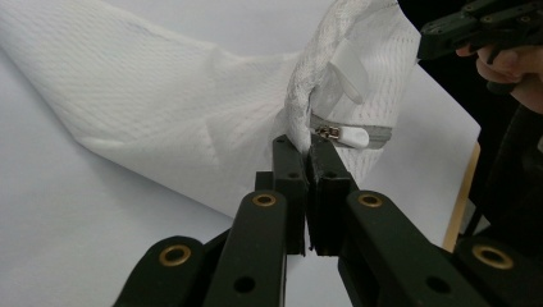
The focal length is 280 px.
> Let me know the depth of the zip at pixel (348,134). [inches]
Approximately 5.3 inches.
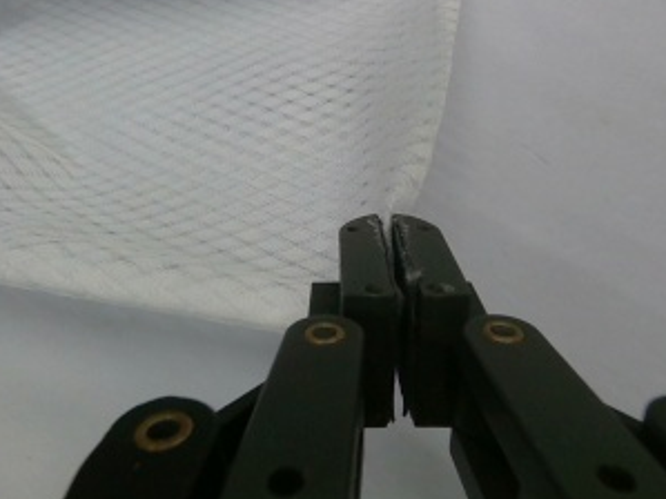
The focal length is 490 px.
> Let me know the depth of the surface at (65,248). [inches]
Approximately 5.8 inches.
